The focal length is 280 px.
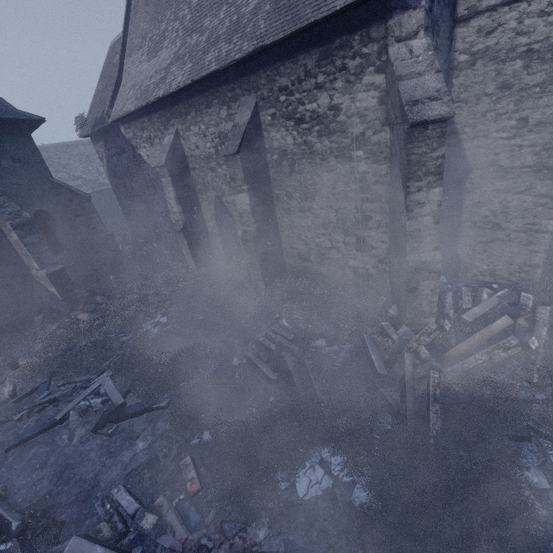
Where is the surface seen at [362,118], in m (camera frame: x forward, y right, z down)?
(6.23, 1.94, -3.56)

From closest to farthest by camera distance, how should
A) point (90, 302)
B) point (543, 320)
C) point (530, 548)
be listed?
point (530, 548) → point (543, 320) → point (90, 302)

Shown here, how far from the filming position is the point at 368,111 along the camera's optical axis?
20.0 feet

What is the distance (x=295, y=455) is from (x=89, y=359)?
21.7 feet

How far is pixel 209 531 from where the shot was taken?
4055 millimetres

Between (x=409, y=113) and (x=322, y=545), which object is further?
(x=409, y=113)

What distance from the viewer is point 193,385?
21.9 ft

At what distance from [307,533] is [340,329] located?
4.16 meters

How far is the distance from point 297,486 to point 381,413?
6.44 feet

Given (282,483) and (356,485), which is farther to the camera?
(282,483)

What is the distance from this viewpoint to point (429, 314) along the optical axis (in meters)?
6.13

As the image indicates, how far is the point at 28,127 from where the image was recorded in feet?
40.3

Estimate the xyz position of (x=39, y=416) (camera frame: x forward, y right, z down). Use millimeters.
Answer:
(6703, -5750, 3404)

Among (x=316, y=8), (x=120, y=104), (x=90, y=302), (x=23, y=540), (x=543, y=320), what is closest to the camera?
(x=23, y=540)

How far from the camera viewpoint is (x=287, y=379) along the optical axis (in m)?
6.08

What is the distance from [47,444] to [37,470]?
1.86ft

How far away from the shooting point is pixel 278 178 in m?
8.52

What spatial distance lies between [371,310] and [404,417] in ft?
10.3

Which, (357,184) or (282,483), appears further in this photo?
(357,184)

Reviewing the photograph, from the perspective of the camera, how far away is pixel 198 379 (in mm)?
6309

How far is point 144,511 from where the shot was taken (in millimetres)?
4262

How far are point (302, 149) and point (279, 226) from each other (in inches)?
105

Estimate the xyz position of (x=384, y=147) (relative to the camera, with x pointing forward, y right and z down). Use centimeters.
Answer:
(621, 243, -290)
